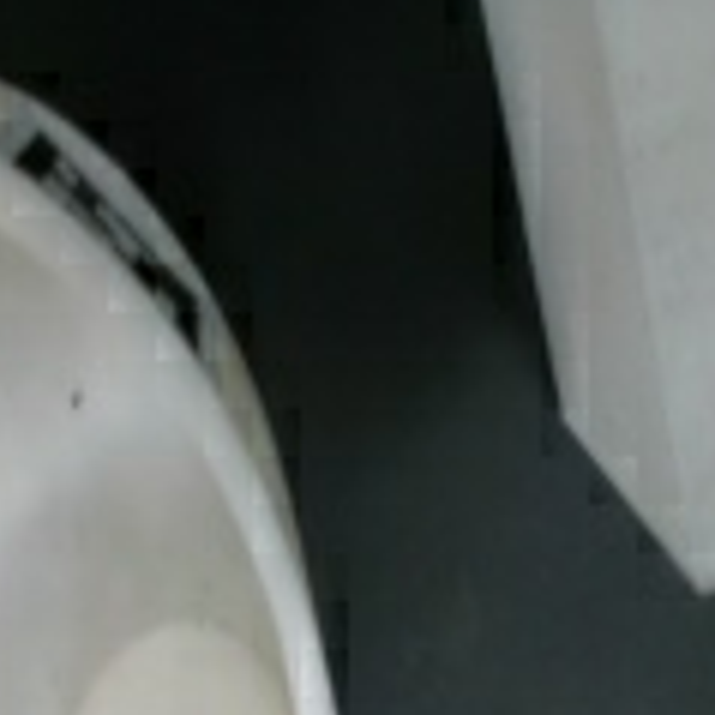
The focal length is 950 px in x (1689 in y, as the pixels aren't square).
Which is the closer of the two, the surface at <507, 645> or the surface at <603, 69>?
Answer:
the surface at <603, 69>
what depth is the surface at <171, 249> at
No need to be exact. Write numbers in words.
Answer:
four inches
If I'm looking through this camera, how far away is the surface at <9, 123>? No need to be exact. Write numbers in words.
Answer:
four inches
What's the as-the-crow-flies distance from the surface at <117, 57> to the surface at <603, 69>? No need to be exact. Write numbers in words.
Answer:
two inches
